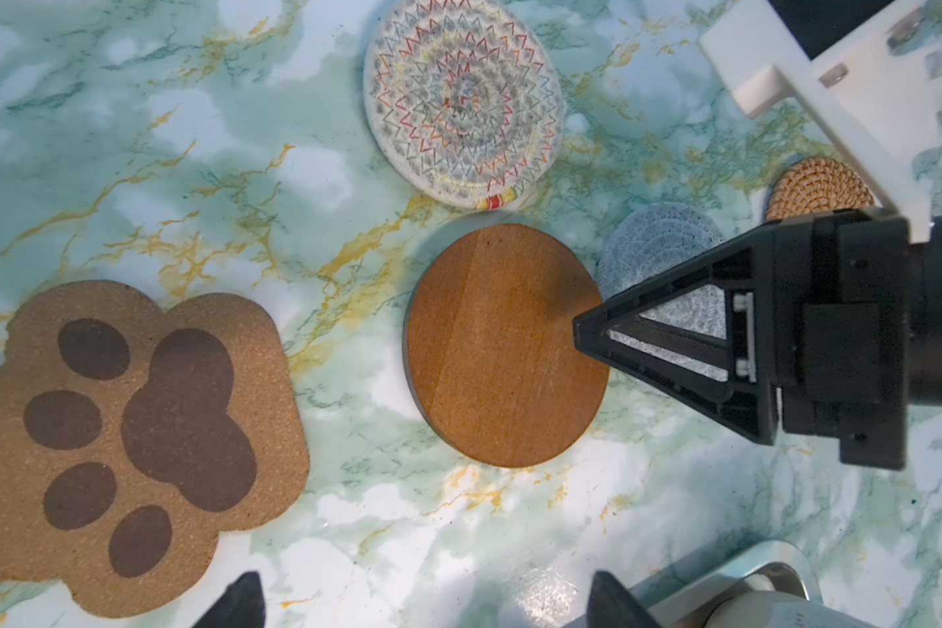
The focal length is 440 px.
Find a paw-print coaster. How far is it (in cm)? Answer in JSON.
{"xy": [125, 444], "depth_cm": 17.1}
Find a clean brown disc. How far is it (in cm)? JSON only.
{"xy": [508, 389], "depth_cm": 21.3}
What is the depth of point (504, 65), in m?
0.23
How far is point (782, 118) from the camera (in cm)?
29.4
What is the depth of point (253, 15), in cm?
19.9
